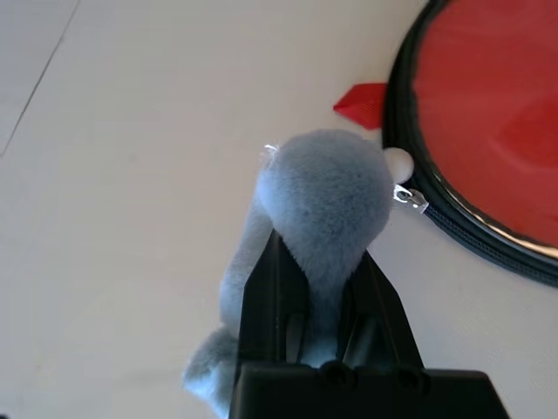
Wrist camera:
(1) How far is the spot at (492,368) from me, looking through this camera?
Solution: In camera coordinates, the spot at (492,368) has a depth of 15.2 centimeters.
